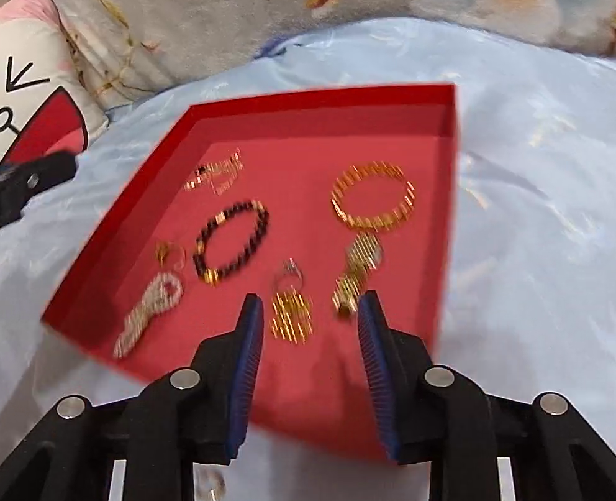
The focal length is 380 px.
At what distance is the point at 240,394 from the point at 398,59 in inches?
12.75

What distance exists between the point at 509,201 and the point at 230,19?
1.171 ft

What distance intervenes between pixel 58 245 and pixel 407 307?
0.355 m

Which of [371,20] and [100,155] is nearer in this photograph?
[371,20]

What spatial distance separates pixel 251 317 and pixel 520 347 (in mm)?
149

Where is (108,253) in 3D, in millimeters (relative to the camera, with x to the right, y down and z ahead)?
(-153, 5, 269)

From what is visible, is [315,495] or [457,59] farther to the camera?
[457,59]

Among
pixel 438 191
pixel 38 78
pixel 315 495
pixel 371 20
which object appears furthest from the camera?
pixel 38 78

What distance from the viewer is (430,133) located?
279mm

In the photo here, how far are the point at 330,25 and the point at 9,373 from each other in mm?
461

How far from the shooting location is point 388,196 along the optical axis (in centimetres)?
25.9

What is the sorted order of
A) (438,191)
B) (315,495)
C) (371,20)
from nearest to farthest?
(315,495), (438,191), (371,20)

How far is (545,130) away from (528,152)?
0.96 inches

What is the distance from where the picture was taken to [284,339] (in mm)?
220

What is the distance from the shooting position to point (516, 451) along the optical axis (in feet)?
0.217

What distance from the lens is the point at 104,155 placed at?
0.411m

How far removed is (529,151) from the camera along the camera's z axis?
0.235 m

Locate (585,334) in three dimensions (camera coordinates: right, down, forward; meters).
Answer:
(0.151, 0.050, 0.167)

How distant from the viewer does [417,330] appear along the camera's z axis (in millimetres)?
199

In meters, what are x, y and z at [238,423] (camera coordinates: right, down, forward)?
(-0.015, 0.039, 0.078)

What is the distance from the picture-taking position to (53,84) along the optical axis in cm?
43.1

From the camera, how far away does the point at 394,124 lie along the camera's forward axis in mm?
284

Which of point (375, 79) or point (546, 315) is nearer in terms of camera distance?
point (546, 315)
